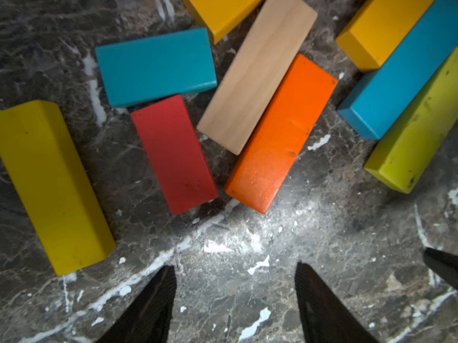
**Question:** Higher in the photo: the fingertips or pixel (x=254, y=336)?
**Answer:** The fingertips

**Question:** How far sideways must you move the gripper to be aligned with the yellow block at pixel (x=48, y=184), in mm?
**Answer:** Left: 101 millimetres

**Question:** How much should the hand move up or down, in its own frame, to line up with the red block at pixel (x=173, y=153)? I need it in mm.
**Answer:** Up: 39 millimetres

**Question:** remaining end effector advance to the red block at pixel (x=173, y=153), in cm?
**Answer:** 4.3 centimetres

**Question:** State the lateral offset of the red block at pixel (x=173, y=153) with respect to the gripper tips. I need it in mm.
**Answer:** Left: 35 millimetres

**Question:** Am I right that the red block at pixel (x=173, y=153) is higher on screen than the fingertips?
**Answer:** Yes

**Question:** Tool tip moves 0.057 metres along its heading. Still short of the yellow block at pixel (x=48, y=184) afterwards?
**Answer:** No

